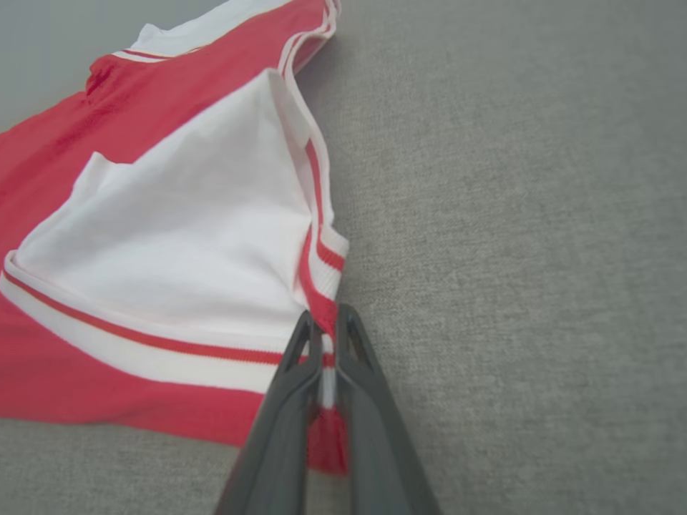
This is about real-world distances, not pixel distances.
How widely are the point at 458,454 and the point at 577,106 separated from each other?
11.8cm

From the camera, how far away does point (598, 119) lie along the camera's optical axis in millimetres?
118

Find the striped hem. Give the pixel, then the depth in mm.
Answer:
(325, 285), 100 mm

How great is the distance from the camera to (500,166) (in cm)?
11.9

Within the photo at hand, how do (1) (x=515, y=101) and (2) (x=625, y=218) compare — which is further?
(1) (x=515, y=101)

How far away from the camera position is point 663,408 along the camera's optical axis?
0.077m

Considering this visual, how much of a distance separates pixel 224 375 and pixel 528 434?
3.19 inches

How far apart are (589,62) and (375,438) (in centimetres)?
15.2

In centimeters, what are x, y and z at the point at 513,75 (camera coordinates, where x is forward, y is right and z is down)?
(14.0, 6.6, -7.1)

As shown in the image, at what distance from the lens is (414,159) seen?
0.429 ft

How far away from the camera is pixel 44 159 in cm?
19.7

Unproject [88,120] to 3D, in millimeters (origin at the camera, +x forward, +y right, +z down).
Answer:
(202, -154, -83)

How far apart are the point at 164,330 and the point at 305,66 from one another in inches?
5.83

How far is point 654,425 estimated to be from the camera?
0.250 feet

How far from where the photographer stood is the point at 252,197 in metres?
0.123

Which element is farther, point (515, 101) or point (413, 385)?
point (515, 101)

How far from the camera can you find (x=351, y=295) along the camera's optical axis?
111mm

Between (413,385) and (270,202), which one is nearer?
(413,385)
